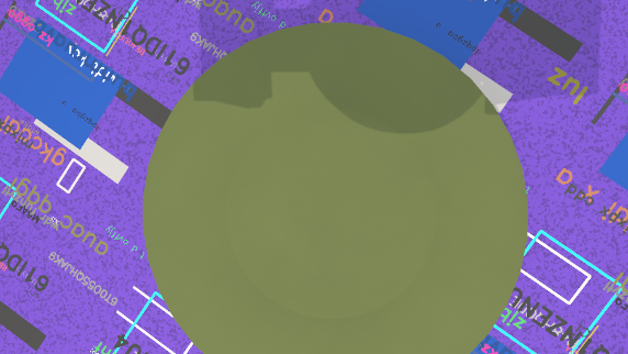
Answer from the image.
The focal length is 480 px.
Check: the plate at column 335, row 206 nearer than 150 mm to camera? no
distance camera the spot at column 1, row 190 300 mm
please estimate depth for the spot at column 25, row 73 295 mm
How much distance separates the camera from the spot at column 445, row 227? 270 mm
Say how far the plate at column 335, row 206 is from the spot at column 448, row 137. 74 mm
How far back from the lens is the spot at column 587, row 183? 268 mm
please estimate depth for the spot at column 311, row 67 268 mm
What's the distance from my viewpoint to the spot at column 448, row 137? 264 mm
